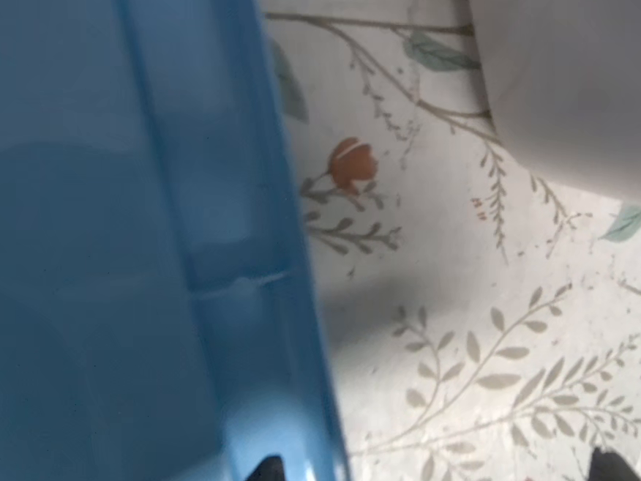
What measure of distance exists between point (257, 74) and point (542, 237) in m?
0.08

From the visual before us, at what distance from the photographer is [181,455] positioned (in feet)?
0.40

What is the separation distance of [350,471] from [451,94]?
91 millimetres

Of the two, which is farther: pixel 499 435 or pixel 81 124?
pixel 499 435

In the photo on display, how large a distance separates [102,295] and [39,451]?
30 millimetres

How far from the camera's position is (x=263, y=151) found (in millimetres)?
114

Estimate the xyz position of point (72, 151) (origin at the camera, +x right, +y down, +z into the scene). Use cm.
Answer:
(-4.6, -1.7, 10.9)

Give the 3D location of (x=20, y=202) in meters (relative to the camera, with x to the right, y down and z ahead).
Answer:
(-0.053, -0.007, 0.109)

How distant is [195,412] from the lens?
0.392 feet

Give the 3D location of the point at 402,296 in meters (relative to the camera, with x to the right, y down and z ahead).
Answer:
(0.022, 0.013, 0.124)

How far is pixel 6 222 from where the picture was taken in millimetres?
109

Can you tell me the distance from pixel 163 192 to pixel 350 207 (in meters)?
0.04

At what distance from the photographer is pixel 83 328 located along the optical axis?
0.11 meters

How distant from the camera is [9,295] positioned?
0.11m

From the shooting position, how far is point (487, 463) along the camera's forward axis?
135mm

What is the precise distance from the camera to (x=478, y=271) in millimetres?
126

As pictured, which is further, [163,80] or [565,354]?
[565,354]

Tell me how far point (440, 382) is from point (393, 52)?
79 millimetres

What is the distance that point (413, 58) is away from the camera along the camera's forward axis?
4.51 inches

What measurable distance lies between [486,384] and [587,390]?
0.03 m
